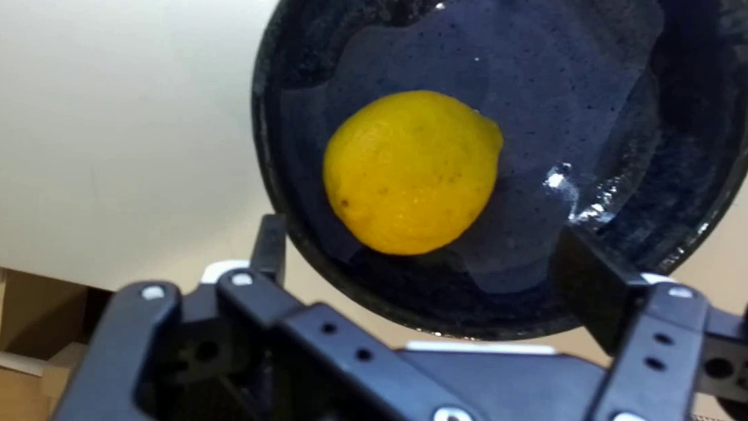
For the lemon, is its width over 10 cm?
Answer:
no
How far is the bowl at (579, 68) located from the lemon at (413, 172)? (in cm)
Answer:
11 cm
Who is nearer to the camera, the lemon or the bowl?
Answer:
the lemon
